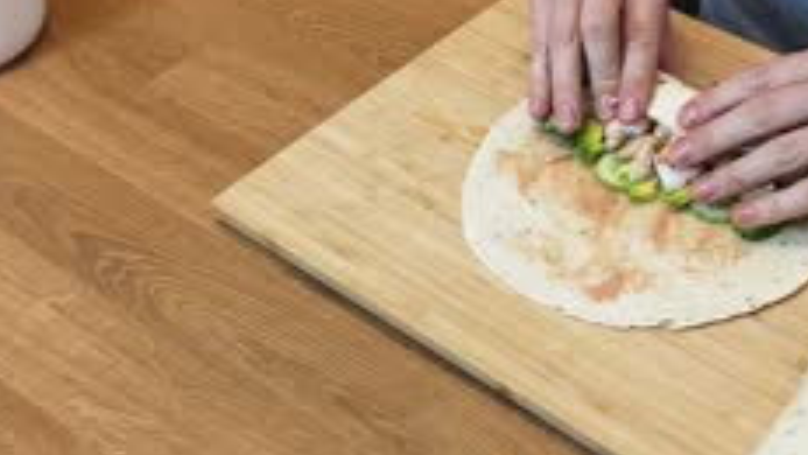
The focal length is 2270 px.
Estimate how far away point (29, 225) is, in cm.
139.8
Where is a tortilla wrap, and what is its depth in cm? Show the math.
Position in the image: (620, 239)
Edges: (463, 197), (802, 285)
Span in the image = √((802 − 463)² + (285 − 197)²) = 350 px
Actual span ≈ 21.1 cm
Distance = focal length × actual span / span in the image = 2270 × 21.1 / 350 = 136.8 cm
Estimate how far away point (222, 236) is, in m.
1.393
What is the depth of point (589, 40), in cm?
143.8
